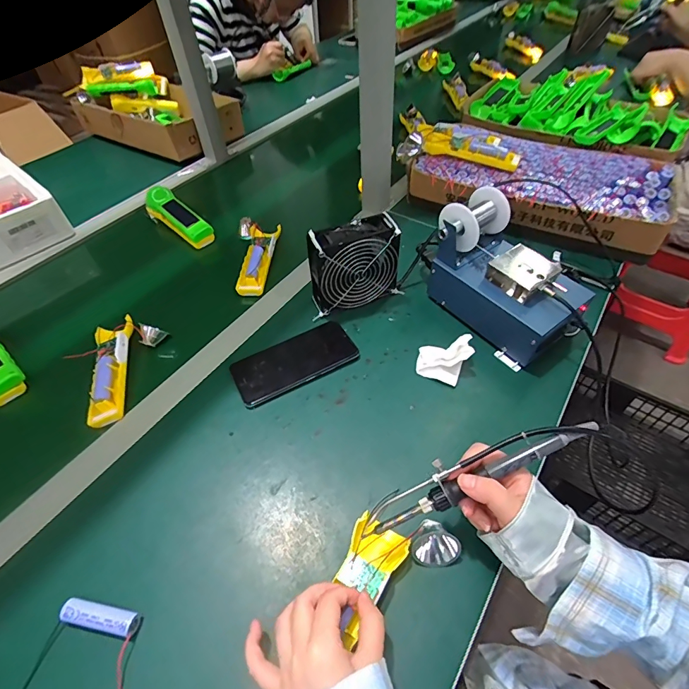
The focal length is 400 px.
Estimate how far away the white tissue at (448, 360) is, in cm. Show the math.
Opposite edges: (418, 351), (475, 351)
Real size parallel to the image plane ≈ 7.2 cm
Apparent size = 475 - 418 = 57 px
Distance from the camera = focal length × real size / apparent size = 400 × 7.2 / 57 = 50.5 cm
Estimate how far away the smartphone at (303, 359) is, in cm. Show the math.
Opposite edges: (237, 388), (350, 337)
Real size parallel to the image plane ≈ 16.4 cm
Apparent size = √((350 - 237)² + (388 - 337)²) = 124 px
Distance from the camera = focal length × real size / apparent size = 400 × 16.4 / 124 = 52.9 cm
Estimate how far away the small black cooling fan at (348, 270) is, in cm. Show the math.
Opposite edges: (309, 271), (400, 249)
Real size parallel to the image plane ≈ 13.0 cm
Apparent size = √((400 - 309)² + (271 - 249)²) = 94 px
Distance from the camera = focal length × real size / apparent size = 400 × 13.0 / 94 = 55.3 cm
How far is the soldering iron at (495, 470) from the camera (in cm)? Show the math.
Opposite edges: (375, 526), (599, 429)
Real size parallel to the image plane ≈ 20.5 cm
Apparent size = √((599 - 375)² + (526 - 429)²) = 244 px
Distance from the camera = focal length × real size / apparent size = 400 × 20.5 / 244 = 33.6 cm
